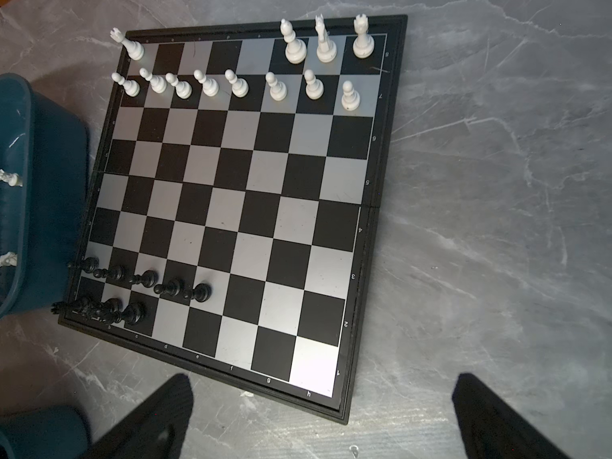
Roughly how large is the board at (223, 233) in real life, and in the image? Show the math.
Actual span ≈ 31.6 cm
Endpoints: (202, 374), (255, 23)
Apparent span = √((255 - 202)² + (374 - 23)²) = 355 px
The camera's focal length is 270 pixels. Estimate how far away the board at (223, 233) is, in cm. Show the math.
Distance from the camera = focal length × actual span / apparent span = 270 × 31.6 / 355 = 24.0 cm
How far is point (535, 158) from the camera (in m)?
0.213
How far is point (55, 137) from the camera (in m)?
0.296
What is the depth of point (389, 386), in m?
0.220
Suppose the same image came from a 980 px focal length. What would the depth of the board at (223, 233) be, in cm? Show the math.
Distance from the camera = focal length × actual span / apparent span = 980 × 31.6 / 355 = 87.2 cm
